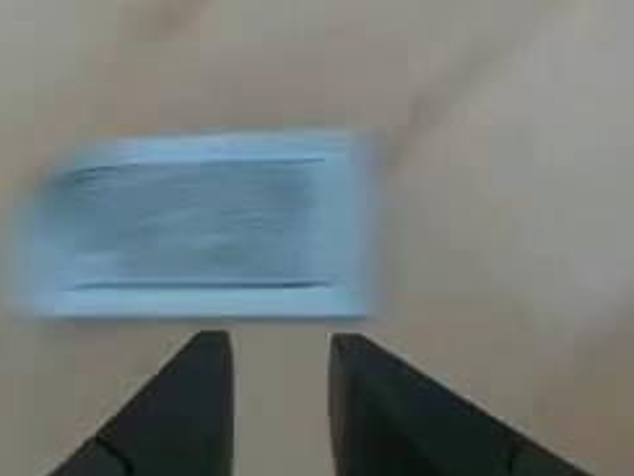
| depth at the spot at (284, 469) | 14.3 cm |
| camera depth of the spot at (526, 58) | 14.8 cm |
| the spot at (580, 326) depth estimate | 14.6 cm |
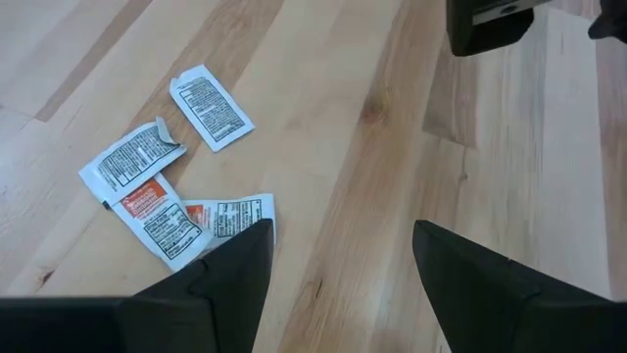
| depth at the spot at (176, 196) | 17.7 cm |
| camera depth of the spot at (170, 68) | 21.6 cm |
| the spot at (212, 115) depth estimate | 20.1 cm |
